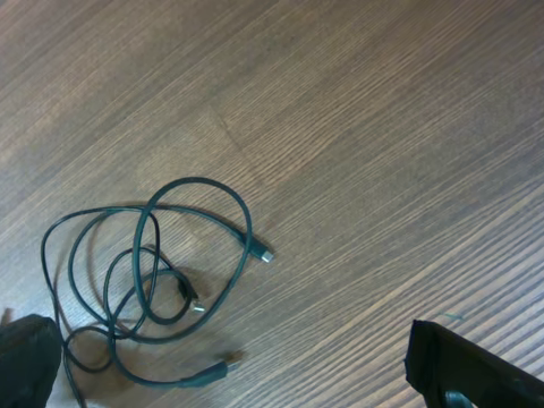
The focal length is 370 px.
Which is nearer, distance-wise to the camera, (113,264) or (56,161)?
(113,264)

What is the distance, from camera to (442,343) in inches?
3.38

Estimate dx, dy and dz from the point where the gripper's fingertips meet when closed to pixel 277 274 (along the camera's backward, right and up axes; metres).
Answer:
(-0.206, 0.012, -0.023)

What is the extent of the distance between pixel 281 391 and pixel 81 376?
0.180m

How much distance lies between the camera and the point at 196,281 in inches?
12.23

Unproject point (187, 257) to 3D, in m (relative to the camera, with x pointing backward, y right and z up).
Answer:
(-0.315, -0.074, -0.047)

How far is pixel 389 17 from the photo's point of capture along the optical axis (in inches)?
12.63

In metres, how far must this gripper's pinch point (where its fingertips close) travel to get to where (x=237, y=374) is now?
0.224

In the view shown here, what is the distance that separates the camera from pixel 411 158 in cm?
29.9

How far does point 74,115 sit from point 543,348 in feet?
1.446

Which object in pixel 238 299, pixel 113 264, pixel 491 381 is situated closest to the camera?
pixel 491 381

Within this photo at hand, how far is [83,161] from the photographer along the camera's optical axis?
13.72 inches

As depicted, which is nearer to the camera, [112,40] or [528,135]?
[528,135]

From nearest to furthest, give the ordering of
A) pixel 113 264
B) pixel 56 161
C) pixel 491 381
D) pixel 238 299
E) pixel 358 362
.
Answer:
pixel 491 381 < pixel 358 362 < pixel 238 299 < pixel 113 264 < pixel 56 161

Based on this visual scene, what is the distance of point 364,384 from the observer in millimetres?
278

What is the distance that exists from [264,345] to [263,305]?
0.031m

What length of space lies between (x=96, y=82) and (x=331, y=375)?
34.9 cm

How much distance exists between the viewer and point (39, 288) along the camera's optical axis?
0.334m

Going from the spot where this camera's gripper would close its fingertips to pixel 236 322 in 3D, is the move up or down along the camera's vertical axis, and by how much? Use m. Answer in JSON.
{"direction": "down", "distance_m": 0.062}

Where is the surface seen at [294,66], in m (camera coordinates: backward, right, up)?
(-0.328, 0.019, 0.122)

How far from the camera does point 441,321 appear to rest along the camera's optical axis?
0.277 metres

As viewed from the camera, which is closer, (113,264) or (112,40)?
(113,264)

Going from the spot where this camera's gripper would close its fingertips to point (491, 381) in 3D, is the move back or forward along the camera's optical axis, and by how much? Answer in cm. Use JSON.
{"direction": "back", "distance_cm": 2.4}

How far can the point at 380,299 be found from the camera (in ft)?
0.939

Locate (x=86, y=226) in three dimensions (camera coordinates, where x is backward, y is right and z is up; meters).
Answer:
(-0.336, -0.177, -0.021)

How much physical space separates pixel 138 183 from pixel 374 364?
25.0 cm

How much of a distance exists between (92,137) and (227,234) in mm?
172
